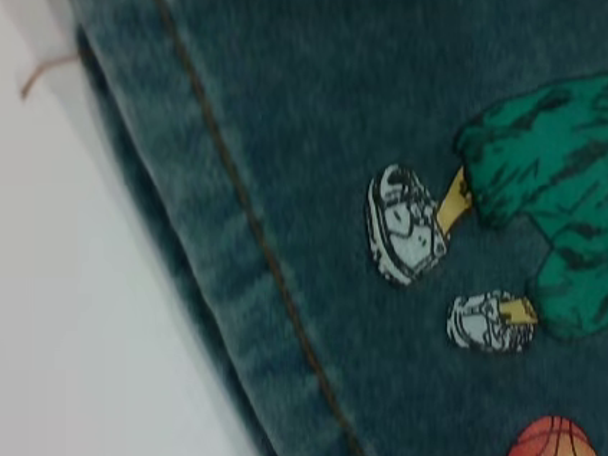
What is the distance between the camera and point x=311, y=194?
A: 10.8 cm
B: 18.2 cm
Answer:
B
Please tell me the depth of point x=433, y=91 as seen from the camera.
A: 19.5 cm
B: 40.3 cm
Answer:
A
Let me know the depth of point x=12, y=299.
A: 114.2 cm
B: 30.9 cm
C: 59.4 cm
D: 16.1 cm
Answer:
D
